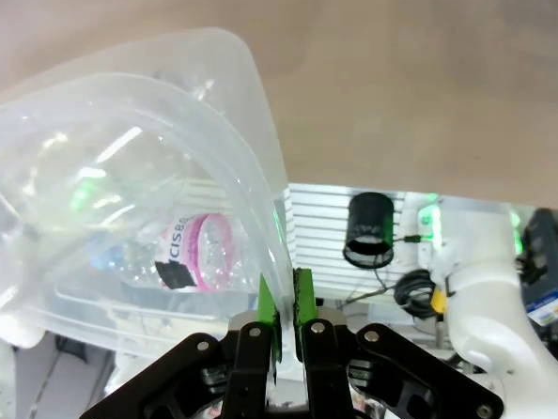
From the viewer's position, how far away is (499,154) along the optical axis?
285 millimetres

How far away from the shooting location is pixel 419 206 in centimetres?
52.6

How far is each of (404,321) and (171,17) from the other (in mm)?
845

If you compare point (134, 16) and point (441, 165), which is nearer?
point (134, 16)

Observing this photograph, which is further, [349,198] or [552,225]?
[552,225]

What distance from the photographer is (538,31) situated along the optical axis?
0.628ft

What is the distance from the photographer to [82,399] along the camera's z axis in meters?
2.40

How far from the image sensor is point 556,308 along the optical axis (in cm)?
110.3

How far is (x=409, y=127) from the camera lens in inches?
11.55

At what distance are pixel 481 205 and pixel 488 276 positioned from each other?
0.12m

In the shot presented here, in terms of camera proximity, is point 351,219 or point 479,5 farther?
point 351,219

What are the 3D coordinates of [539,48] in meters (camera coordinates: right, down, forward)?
(0.217, -0.135, 0.200)

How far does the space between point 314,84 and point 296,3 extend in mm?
75

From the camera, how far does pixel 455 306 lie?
38.4 centimetres

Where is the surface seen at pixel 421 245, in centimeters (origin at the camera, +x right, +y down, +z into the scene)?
(25.8, 6.5, 58.0)

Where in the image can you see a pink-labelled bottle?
(198, 254)

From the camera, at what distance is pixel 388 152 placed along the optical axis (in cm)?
31.9
